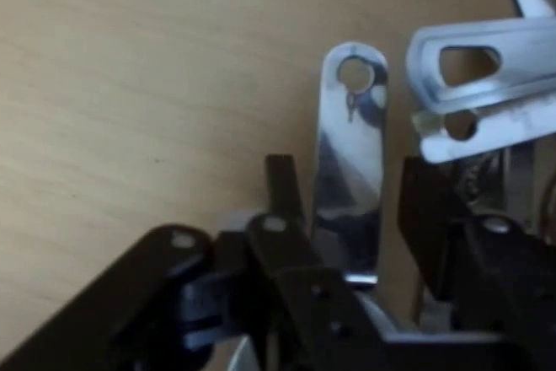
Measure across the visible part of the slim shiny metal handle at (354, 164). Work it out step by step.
Physical size ≈ 1.8 cm
Edge pixels: (316, 162), (383, 166)
Size in the image = √((383 − 316)² + (166 − 162)²) = 67 px
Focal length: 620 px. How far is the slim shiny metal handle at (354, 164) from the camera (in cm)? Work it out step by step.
Distance = focal length × physical size / size in the image = 620 × 1.8 / 67 = 16.7 cm
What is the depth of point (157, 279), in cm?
10.6
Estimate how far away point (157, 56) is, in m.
0.189
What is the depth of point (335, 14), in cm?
19.1
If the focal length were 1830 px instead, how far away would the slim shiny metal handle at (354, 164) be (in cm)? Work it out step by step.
Distance = focal length × physical size / size in the image = 1830 × 1.8 / 67 = 49.2 cm
